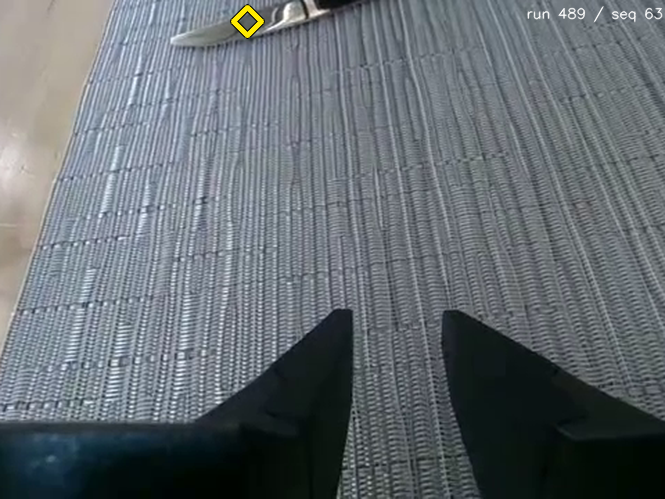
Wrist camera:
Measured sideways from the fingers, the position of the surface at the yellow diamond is 0.059 metres to the left.
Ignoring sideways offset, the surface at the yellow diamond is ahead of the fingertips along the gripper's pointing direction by 0.127 metres.
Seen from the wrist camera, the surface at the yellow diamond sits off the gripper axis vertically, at 0.085 metres up.
